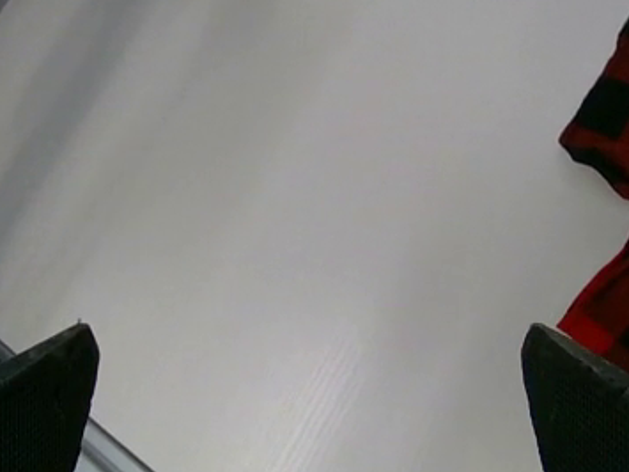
Can you tell how far the spot at (445, 18) is from the camera, in cm? Number only.
47.3
the spot at (179, 267) vs the spot at (502, 210), which is further away
spot at (179, 267)
Distance between the spot at (408, 235) and the spot at (390, 339) please
Measure in cm. Number only.
6.5
